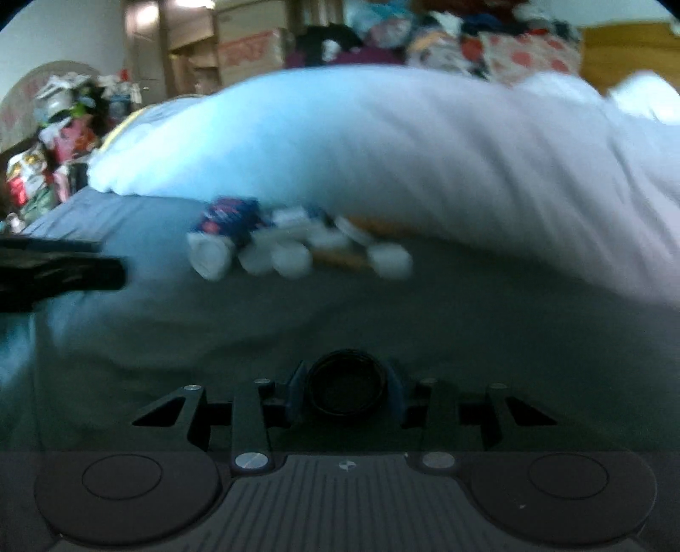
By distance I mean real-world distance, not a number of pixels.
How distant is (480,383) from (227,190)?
1.267 feet

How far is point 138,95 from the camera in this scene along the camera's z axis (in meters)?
1.608

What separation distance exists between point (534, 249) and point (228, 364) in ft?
0.803

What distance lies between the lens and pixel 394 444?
126 mm

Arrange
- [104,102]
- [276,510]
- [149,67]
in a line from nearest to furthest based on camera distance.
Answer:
[276,510] → [104,102] → [149,67]

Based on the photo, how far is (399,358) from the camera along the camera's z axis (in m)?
0.178

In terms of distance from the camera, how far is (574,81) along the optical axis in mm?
564

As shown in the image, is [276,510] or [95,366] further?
[95,366]

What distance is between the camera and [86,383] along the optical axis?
0.539 ft

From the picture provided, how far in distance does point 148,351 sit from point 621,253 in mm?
370

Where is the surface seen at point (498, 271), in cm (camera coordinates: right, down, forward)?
(12.4, -1.5, 24.3)

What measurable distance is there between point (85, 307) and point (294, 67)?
5.046 feet

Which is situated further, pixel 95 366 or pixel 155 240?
pixel 155 240

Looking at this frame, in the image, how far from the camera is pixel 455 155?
264 mm

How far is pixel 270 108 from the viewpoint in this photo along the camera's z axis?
1.186ft

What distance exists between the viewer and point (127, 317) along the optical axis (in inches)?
8.89

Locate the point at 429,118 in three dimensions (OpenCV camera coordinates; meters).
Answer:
(0.082, -0.173, 0.283)

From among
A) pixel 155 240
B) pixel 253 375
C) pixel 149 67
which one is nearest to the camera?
pixel 253 375

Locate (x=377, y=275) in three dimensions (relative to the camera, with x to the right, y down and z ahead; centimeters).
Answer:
(2.2, -1.0, 24.8)

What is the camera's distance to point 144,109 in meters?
0.788

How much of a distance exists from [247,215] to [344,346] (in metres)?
0.187

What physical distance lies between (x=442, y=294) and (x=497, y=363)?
71mm

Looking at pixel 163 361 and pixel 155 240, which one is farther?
pixel 155 240
